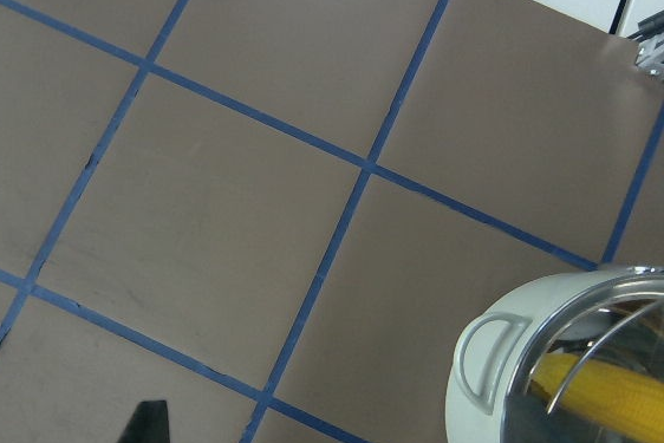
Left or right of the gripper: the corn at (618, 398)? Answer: right
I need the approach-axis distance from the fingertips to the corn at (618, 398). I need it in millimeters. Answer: 242
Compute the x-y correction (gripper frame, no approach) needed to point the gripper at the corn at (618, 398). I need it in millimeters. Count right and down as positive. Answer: (237, 108)
